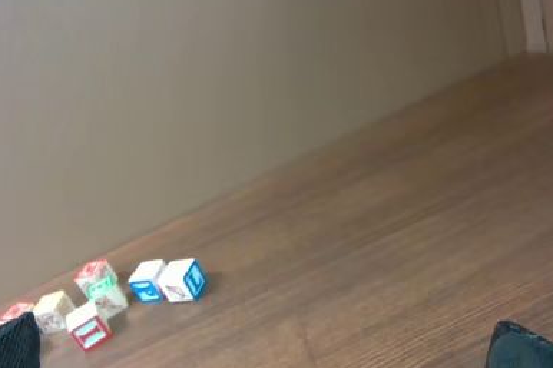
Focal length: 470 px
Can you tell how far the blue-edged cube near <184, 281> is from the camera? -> 44.5 cm.
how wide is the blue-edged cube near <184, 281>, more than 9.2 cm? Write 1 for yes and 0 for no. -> 0
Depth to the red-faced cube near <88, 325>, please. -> 44.3 cm.
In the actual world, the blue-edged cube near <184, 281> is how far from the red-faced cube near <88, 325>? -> 10.1 cm.
